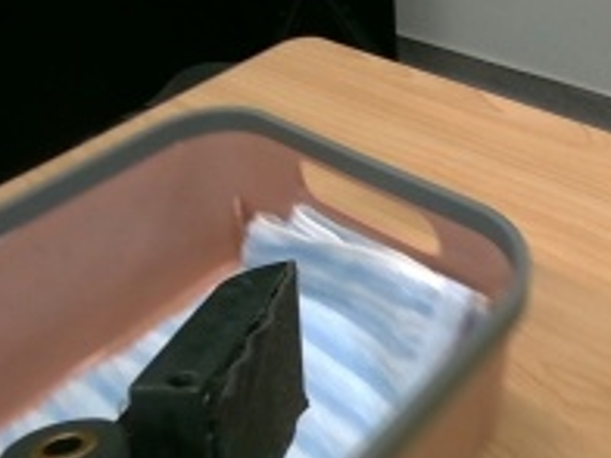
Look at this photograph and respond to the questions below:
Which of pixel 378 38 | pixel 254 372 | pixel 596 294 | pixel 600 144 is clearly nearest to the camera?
pixel 254 372

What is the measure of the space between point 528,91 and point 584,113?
0.481 ft

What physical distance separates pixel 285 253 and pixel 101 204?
80mm

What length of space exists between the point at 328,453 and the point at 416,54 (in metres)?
1.556

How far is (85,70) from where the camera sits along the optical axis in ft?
4.721

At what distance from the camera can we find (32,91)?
1.409 m

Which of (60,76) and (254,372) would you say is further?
(60,76)

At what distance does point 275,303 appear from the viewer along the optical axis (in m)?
0.089

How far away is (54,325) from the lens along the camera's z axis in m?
0.320

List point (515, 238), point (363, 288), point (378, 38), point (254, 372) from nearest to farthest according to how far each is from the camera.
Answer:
point (254, 372) < point (515, 238) < point (363, 288) < point (378, 38)

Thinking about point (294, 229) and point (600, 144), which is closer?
point (294, 229)

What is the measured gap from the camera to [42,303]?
1.025ft

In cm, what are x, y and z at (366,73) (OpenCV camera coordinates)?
(4.8, -11.9, 52.5)

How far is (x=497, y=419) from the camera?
0.846 feet

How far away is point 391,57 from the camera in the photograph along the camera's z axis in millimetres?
1541

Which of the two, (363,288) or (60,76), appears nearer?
(363,288)

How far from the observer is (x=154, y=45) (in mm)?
1489

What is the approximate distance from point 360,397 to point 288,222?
0.317ft

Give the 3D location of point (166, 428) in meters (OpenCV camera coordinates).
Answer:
(-0.013, 0.020, 0.070)

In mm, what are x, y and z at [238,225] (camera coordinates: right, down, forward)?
(-31, -1, 352)

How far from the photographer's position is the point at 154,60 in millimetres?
1504

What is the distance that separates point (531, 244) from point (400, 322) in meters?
0.126

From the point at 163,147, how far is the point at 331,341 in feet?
0.386
